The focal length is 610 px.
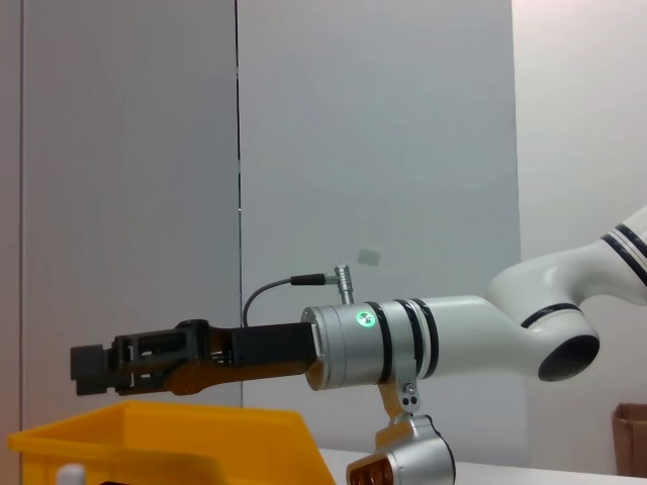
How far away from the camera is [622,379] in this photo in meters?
2.513

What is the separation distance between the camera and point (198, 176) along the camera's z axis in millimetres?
837

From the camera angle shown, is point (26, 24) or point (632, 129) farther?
point (632, 129)

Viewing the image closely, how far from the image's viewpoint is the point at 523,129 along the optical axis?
2.543 m

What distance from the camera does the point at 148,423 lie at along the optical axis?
58.0 cm

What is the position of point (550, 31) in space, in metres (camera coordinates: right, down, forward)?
(0.948, -0.866, 2.525)

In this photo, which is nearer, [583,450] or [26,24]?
[26,24]

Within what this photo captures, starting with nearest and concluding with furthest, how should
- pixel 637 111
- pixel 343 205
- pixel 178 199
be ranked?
pixel 178 199 < pixel 343 205 < pixel 637 111

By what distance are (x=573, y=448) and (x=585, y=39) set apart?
1.648 m

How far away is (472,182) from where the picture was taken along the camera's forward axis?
0.844 metres

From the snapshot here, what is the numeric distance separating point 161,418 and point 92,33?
404 mm

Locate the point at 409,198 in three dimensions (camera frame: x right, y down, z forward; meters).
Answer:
(0.131, -0.065, 0.868)

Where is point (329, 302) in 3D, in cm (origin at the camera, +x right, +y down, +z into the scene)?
(1.8, 8.5, 89.7)

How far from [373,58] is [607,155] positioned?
189.6cm

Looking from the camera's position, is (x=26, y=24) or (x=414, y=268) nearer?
(x=26, y=24)

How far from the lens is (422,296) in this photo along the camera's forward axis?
857mm

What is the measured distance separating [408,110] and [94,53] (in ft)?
1.392

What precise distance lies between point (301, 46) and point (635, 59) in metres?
2.009

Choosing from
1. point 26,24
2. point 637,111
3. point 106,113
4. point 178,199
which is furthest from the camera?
point 637,111

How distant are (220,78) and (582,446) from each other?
228.1 cm

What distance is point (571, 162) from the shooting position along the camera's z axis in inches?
98.22

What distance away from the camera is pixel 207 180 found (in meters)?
0.860

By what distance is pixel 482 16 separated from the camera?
0.852 metres
